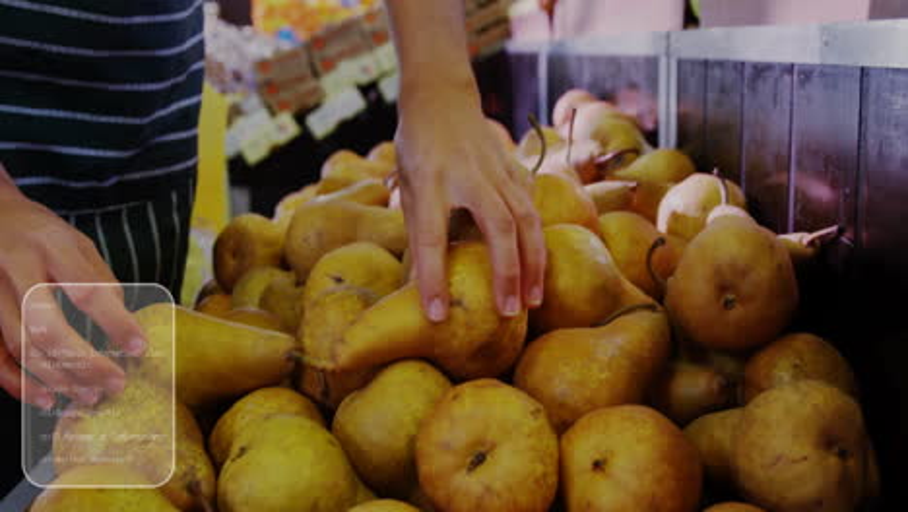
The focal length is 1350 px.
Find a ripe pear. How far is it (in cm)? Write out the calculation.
Location: (439, 340)
Opposite edges: (305, 355), (524, 311)
Apparent span = sqrt((524 - 305)^2 + (355 - 311)^2) = 223 px
Actual span ≈ 13.0 cm
Depth = focal length * actual span / apparent span = 1350 * 13.0 / 223 = 78.7 cm
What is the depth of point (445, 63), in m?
0.81
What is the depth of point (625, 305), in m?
0.85
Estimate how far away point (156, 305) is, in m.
0.80
